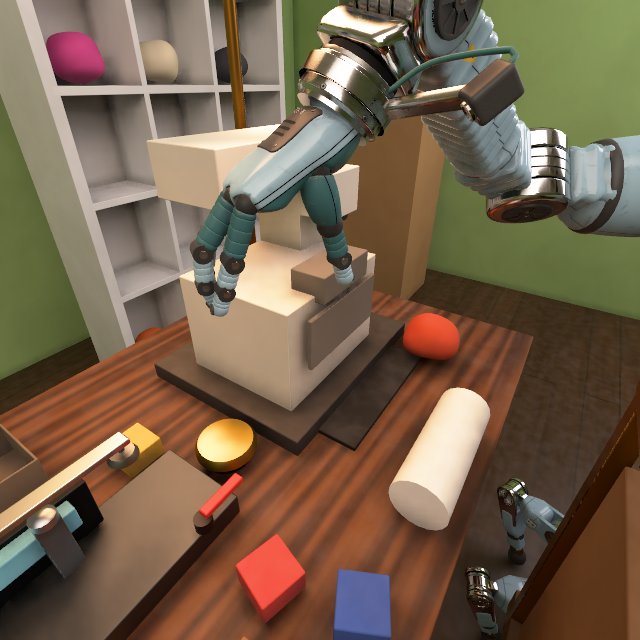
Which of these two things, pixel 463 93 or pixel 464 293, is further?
pixel 464 293

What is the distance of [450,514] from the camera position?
1.345 ft

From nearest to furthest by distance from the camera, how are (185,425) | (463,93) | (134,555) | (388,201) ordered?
(463,93), (134,555), (185,425), (388,201)

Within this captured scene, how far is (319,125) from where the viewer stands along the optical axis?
229mm

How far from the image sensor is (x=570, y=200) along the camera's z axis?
1.537 ft

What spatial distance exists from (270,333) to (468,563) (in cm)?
103.3

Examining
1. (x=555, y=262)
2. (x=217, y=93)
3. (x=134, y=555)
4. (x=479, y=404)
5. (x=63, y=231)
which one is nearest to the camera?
(x=134, y=555)

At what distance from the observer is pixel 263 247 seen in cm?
66.1

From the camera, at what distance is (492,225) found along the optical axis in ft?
8.09

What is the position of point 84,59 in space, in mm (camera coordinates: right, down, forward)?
(-732, -810, 1199)

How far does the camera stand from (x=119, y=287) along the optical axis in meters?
1.57

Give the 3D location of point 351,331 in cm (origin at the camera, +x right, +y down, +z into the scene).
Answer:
(5.0, 1.8, 61.2)

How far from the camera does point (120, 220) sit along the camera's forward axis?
64.40 inches

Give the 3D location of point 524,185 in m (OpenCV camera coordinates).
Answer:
(0.232, -0.153, 0.438)

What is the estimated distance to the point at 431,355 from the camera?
668 millimetres

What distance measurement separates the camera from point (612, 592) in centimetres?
28.3

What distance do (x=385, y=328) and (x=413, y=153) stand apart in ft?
4.78

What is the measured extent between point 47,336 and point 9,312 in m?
0.21

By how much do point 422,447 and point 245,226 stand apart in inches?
13.75

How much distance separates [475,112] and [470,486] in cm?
44.2

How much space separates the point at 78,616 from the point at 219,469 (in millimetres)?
181

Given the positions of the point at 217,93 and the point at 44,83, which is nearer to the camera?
the point at 44,83

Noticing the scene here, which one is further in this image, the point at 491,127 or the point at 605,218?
the point at 605,218
